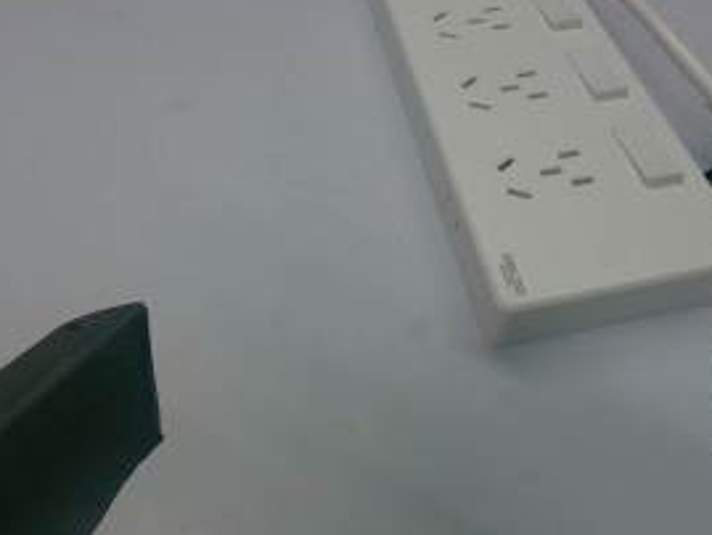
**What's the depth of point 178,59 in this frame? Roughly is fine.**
28 centimetres

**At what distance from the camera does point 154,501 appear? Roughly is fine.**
17 centimetres

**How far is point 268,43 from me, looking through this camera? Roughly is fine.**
29 centimetres

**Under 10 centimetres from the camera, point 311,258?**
no

